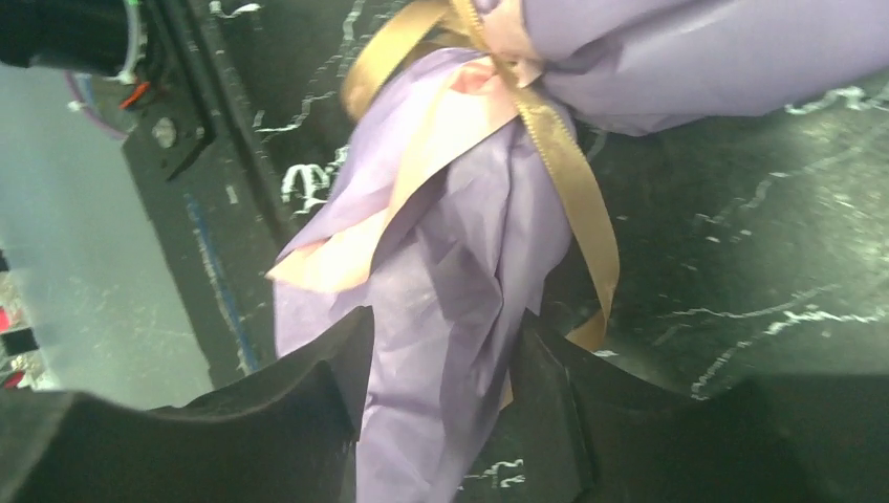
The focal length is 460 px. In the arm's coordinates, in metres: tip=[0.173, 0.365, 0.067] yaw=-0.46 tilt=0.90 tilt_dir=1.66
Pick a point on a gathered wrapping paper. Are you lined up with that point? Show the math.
Gathered wrapping paper: pixel (436, 238)
Going straight down, the gripper lands at: (439, 314)
Error right in the picture ≈ 0.007 m
Error up in the picture ≈ 0.026 m
Picture right, in the arm's axes = (cos(yaw), sin(yaw)) = (cos(-0.46), sin(-0.46)) = (0.896, -0.444)
Picture up, in the arm's axes = (-sin(yaw), cos(yaw)) = (0.444, 0.896)
Move = error right × picture right + error up × picture up = 0.007 × (0.896, -0.444) + 0.026 × (0.444, 0.896) = (0.018, 0.020) m
Target = tip + move = (0.173, 0.365) + (0.018, 0.020) = (0.191, 0.385) m
Distance to move = √(0.018² + 0.020²) = 0.027 m
Lined up (within 0.02 m)? 0.027 ≥ 0.02, so no
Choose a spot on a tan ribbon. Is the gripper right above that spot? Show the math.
Tan ribbon: pixel (384, 62)
Going straight down, the gripper lands at: (439, 314)
Error right in the picture ≈ -0.020 m
Error up in the picture ≈ 0.081 m
Picture right, in the arm's axes = (cos(yaw), sin(yaw)) = (cos(-0.46), sin(-0.46)) = (0.896, -0.444)
Picture up, in the arm's axes = (-sin(yaw), cos(yaw)) = (0.444, 0.896)
Move = error right × picture right + error up × picture up = -0.020 × (0.896, -0.444) + 0.081 × (0.444, 0.896) = (0.018, 0.081) m
Target = tip + move = (0.173, 0.365) + (0.018, 0.081) = (0.191, 0.446) m
Distance to move = √(0.018² + 0.081²) = 0.083 m
Lined up (within 0.02 m)? 0.083 ≥ 0.02, so no
